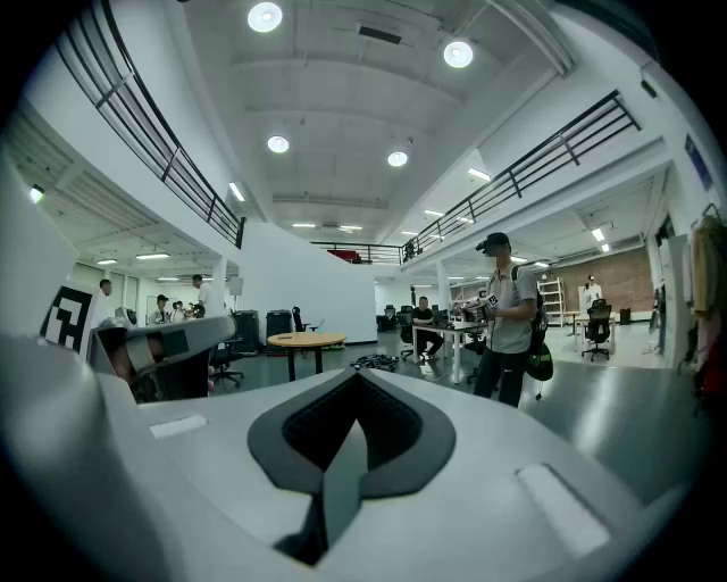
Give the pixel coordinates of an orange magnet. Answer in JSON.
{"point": null}
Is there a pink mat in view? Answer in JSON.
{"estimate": false}
which one closer to camera, the point at (347, 360) or the person located at (510, 325)? Answer in JSON.
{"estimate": "person located at (510, 325)"}
